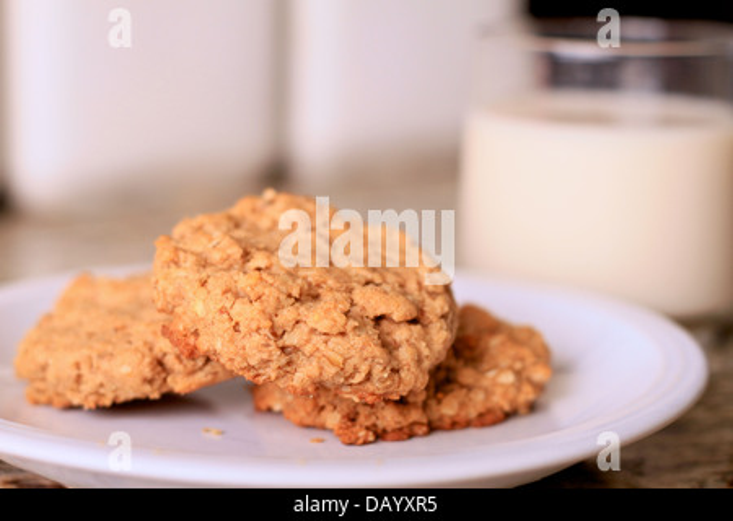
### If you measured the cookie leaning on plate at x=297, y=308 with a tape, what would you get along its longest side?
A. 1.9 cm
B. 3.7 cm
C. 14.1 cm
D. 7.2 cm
D

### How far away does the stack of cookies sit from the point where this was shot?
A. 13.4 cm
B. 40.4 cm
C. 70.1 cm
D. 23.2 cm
B

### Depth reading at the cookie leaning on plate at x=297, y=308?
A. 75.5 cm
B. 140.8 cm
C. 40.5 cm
C

